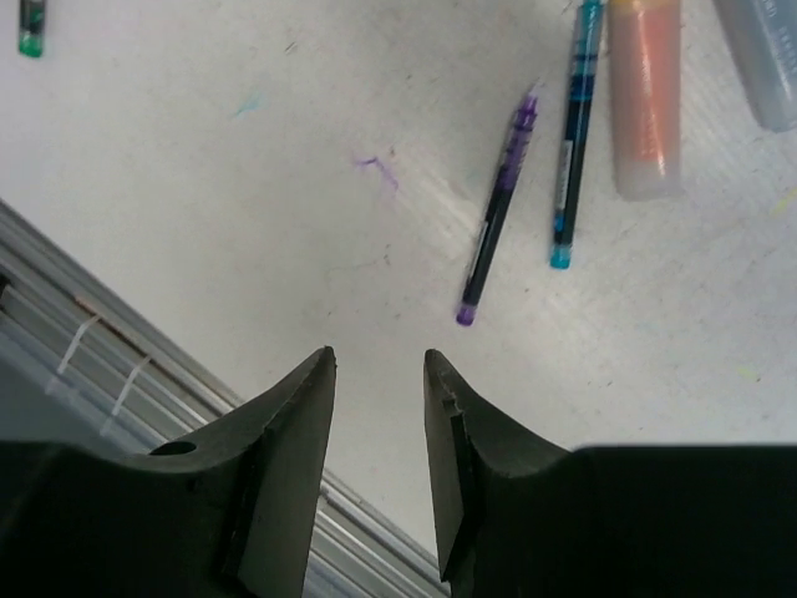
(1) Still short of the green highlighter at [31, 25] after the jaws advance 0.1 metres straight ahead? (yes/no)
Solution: Yes.
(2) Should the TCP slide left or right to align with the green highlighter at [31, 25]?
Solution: Left.
